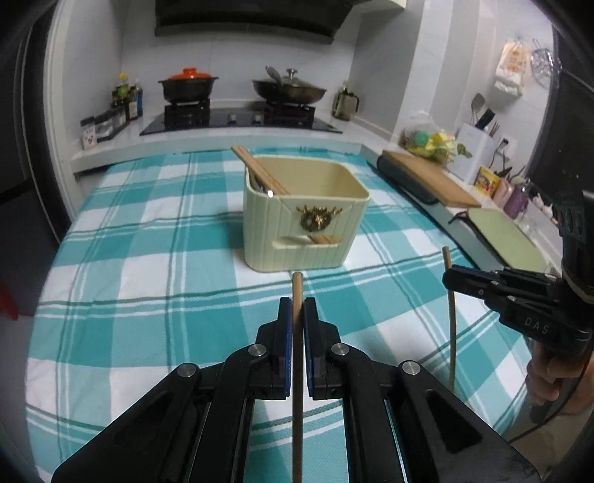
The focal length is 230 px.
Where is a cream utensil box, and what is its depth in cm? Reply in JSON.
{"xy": [306, 229], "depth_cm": 27.9}
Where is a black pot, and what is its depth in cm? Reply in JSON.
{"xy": [196, 89], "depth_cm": 64.7}
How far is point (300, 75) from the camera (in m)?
0.98
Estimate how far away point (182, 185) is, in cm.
45.7
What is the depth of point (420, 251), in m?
0.42
